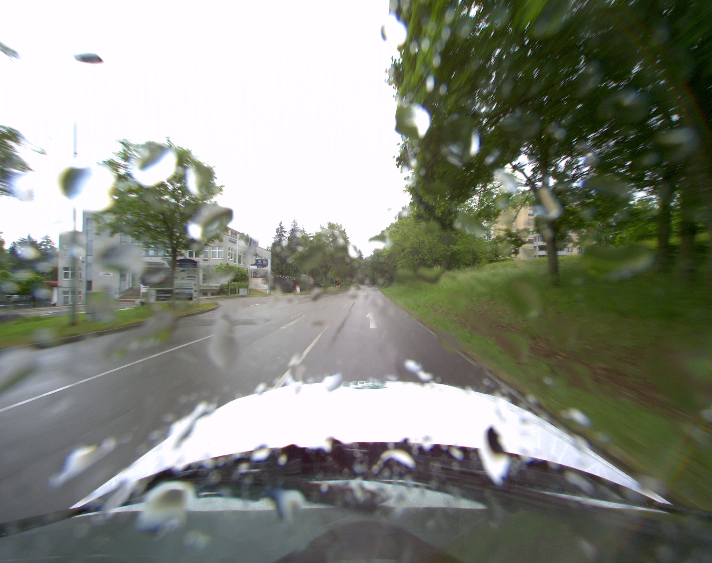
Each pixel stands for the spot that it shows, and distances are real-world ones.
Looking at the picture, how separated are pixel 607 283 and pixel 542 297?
7.35ft

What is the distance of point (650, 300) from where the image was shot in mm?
5784

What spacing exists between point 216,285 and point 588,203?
45102 millimetres

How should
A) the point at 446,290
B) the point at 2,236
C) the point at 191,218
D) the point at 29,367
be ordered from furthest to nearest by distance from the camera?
the point at 2,236
the point at 446,290
the point at 191,218
the point at 29,367

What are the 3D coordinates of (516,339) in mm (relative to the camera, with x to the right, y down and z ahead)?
(4329, 1629, 7435)

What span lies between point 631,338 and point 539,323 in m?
2.42

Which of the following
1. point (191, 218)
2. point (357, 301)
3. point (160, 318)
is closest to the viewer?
point (160, 318)

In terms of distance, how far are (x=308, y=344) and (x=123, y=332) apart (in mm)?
6887

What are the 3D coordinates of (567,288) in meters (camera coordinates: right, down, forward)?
(7.72, 0.32, 9.93)

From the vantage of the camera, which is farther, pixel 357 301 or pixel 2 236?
pixel 2 236

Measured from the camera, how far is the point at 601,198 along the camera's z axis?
11.8 m

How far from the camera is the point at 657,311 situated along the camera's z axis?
5.49m

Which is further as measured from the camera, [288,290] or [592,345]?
[288,290]

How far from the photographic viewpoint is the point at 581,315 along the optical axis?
6915mm

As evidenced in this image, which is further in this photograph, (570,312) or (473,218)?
(473,218)

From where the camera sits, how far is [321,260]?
45524mm

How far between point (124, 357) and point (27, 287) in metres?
46.3

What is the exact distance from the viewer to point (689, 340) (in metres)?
4.37

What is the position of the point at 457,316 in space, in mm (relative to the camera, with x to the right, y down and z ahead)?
(4363, 1635, 12071)

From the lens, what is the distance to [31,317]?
15.2 meters

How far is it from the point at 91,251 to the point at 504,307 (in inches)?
2077

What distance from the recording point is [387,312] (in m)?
13.3

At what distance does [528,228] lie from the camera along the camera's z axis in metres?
15.9
